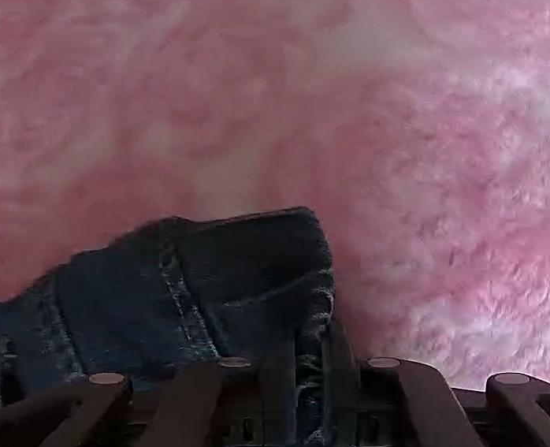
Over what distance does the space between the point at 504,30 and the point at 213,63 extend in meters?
0.153

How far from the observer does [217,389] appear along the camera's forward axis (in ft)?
0.299

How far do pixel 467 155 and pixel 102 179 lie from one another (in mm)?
188

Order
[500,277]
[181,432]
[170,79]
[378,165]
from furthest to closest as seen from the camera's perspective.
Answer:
[170,79], [378,165], [500,277], [181,432]

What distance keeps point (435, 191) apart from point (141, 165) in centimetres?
15.3

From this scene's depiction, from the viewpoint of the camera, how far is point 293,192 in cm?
24.4

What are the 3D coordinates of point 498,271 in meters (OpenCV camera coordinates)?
(0.075, 0.017, 0.188)

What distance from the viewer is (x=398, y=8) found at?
0.271m

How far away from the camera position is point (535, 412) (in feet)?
0.252

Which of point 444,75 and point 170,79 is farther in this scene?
point 170,79

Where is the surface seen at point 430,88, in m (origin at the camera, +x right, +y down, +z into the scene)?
(0.066, -0.057, 0.239)

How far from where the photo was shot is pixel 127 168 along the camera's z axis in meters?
0.301

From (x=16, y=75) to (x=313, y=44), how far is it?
245 mm

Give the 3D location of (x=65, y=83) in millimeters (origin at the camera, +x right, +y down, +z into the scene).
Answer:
(-139, -91, 365)

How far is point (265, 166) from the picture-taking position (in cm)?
25.8

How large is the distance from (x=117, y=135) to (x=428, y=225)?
186 mm

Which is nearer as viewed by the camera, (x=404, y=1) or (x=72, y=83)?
(x=404, y=1)

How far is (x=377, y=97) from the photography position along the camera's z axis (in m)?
0.249

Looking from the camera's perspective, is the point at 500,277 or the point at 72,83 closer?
the point at 500,277

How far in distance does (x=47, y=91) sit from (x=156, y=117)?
114 millimetres

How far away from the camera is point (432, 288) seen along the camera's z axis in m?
0.196

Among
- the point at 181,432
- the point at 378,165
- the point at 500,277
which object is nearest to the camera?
the point at 181,432

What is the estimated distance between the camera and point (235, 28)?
1.036ft
